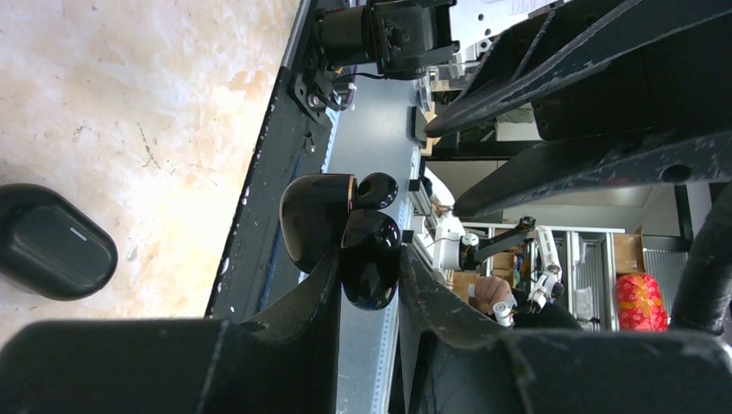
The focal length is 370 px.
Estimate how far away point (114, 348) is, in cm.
3.2
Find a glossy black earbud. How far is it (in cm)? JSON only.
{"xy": [372, 237], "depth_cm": 12.8}
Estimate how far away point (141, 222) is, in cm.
23.7
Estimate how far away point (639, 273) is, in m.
3.175
